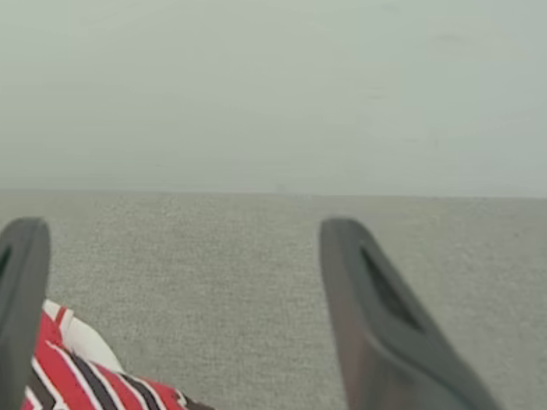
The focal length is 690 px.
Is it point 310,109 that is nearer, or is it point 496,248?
point 496,248

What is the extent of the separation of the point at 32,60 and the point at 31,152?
0.100 metres

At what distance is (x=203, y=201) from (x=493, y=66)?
0.308 meters

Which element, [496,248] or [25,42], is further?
[25,42]

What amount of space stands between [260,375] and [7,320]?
0.262 meters

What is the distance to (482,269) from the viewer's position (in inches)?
16.95

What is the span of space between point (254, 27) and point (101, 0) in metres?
0.142

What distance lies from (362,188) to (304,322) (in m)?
0.348

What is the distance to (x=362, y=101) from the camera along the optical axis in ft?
2.151

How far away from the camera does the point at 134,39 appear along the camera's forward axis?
0.624 meters

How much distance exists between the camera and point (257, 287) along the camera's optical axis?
398 mm

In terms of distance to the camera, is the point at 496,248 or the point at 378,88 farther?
the point at 378,88

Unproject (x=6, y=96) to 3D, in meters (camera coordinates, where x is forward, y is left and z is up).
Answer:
(0.649, 0.267, 0.109)

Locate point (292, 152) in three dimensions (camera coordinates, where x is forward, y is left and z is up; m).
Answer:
(0.683, -0.016, 0.053)

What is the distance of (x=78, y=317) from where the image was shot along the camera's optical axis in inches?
14.34

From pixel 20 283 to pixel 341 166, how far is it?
609 mm

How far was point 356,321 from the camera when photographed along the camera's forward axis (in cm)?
8.9

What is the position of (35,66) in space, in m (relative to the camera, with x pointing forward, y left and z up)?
(0.635, 0.231, 0.136)

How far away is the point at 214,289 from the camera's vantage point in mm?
393

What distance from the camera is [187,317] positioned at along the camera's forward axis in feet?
1.211

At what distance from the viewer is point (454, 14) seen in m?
0.617
